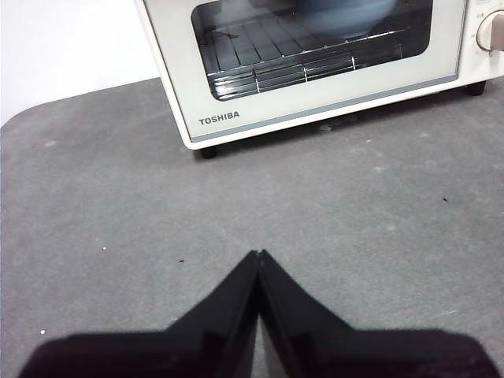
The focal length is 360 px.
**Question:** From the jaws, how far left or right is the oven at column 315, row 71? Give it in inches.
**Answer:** right 2.2

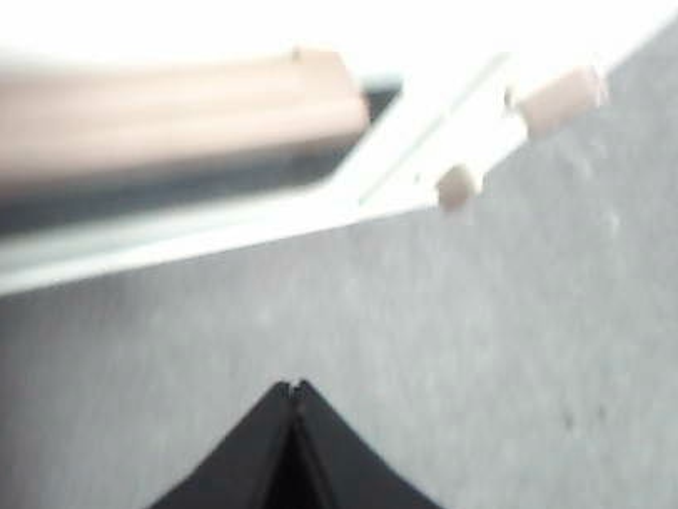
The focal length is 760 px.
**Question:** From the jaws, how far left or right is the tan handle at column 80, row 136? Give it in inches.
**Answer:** left 2.0

